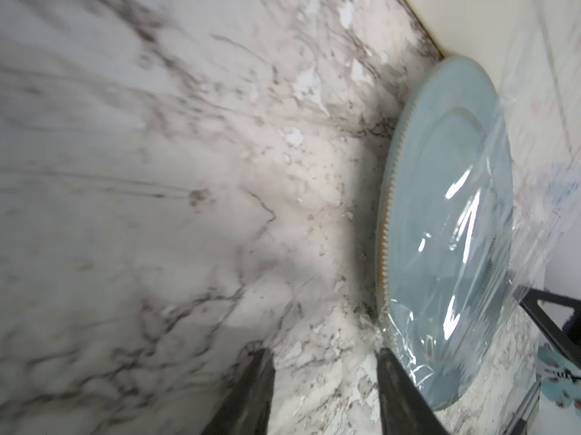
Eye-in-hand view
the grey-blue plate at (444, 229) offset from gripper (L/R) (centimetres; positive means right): 8.3
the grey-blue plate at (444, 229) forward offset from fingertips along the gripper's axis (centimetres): 8.4
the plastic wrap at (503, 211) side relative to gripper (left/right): right
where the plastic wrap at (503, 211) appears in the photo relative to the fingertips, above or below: above
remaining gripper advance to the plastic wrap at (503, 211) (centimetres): 15.7
